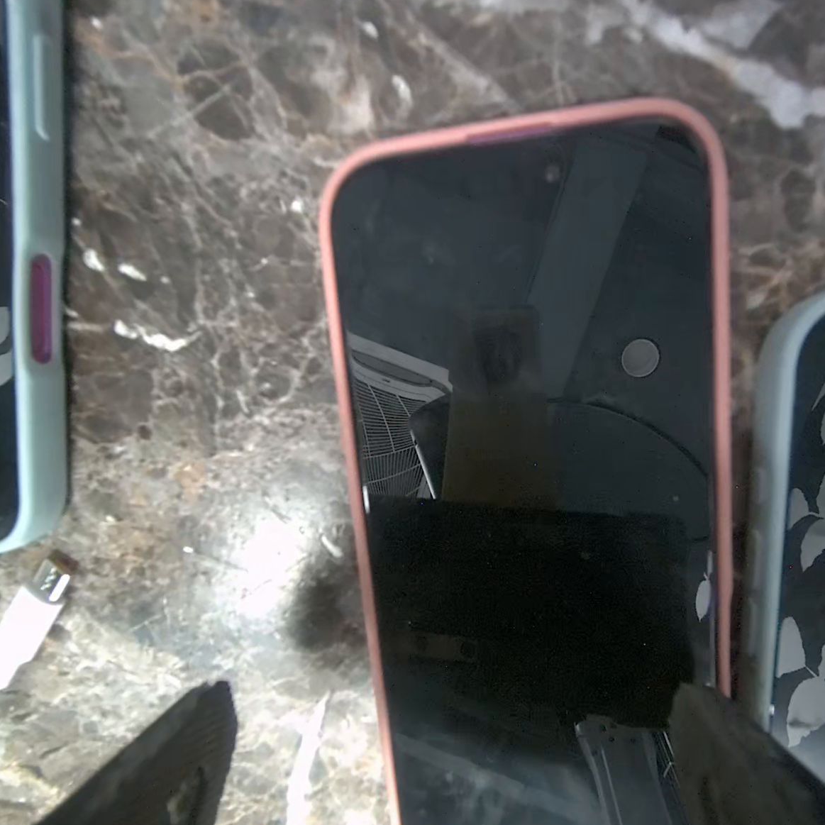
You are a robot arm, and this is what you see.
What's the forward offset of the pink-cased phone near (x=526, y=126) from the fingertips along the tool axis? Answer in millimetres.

Estimated 38 millimetres.

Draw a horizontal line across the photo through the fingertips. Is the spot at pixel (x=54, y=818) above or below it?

The spot at pixel (x=54, y=818) appears below the fingertips in the photo.

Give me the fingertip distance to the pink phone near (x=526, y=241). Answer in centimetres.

8.5 centimetres, roughly.

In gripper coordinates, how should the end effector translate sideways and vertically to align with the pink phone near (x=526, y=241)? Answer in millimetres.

Move the gripper 14 millimetres right and 77 millimetres up.

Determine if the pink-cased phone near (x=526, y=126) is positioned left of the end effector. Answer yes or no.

No.

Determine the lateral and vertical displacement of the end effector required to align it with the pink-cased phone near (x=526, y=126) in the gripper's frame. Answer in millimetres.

It's 14 millimetres right and 95 millimetres up.

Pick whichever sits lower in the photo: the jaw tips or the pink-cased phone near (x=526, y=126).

In the photo, the jaw tips appear lower than the pink-cased phone near (x=526, y=126).

